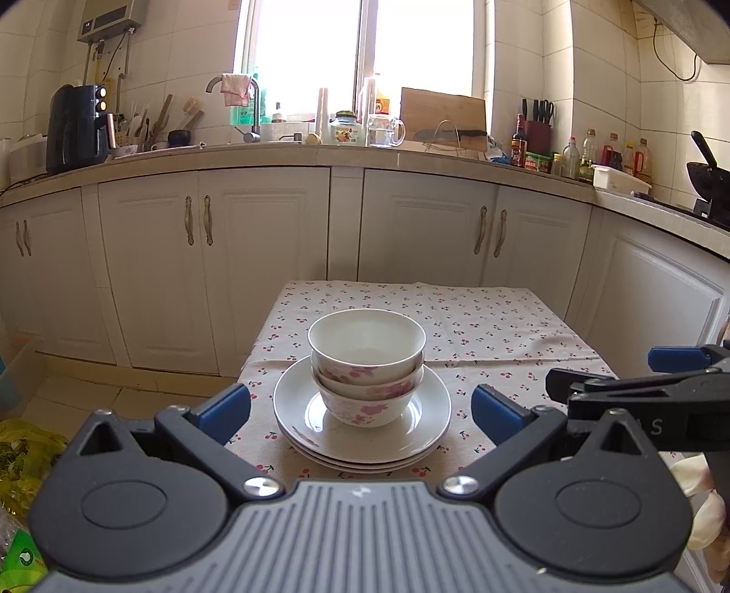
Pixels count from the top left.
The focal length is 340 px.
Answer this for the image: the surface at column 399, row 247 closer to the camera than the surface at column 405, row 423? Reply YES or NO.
NO
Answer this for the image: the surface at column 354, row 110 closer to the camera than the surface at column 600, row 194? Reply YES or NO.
NO
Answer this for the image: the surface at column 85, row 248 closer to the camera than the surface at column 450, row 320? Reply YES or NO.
NO
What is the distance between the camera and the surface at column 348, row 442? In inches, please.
roughly 12.0 in
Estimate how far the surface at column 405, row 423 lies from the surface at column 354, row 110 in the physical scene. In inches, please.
roughly 50.3 in
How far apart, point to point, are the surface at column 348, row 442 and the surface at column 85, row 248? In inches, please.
roughly 43.5 in
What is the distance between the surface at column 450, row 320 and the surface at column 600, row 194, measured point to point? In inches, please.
roughly 27.4 in
